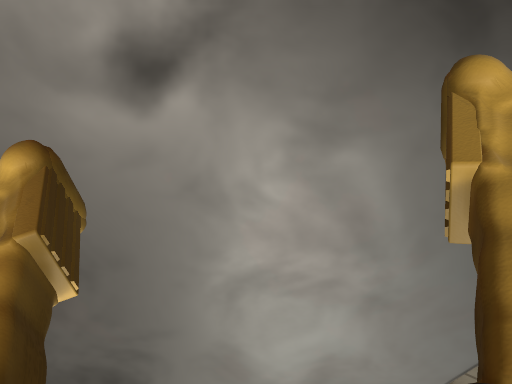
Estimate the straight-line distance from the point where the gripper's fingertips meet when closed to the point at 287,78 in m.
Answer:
0.055

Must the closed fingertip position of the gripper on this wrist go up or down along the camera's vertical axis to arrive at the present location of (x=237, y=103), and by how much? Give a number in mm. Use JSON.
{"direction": "up", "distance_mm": 20}

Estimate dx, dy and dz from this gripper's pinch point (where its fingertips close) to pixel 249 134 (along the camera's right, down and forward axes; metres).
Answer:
(0.000, -0.010, 0.059)

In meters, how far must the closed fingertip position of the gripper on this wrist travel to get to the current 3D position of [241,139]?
0.061

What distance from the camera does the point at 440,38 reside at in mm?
170

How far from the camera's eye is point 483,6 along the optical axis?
0.535 feet

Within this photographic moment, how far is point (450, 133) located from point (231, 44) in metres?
0.094

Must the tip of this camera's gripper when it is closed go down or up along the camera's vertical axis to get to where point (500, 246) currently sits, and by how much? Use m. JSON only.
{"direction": "down", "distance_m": 0.022}

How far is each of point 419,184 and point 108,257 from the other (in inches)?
5.83

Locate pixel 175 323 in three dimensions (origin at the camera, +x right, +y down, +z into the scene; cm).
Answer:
(-4.4, 7.2, 26.8)

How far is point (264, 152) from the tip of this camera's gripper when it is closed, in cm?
6.5

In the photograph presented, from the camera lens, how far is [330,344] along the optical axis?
0.278m

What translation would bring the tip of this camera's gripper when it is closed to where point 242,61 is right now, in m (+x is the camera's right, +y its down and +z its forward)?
(-0.003, -0.034, 0.041)

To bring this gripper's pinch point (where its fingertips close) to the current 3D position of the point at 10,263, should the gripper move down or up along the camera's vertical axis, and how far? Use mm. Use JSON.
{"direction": "down", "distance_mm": 28}

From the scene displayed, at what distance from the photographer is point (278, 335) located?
0.274 meters

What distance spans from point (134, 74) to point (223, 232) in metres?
0.083

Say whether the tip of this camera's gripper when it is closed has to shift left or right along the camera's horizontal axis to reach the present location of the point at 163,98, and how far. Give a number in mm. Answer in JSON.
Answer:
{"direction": "left", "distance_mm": 33}

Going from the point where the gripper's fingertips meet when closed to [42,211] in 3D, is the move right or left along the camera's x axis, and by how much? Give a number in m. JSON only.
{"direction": "left", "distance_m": 0.047}

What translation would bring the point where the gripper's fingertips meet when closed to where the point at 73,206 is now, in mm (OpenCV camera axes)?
(-49, 17, 2)

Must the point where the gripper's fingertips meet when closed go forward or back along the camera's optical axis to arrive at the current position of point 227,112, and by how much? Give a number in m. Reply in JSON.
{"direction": "forward", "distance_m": 0.053}
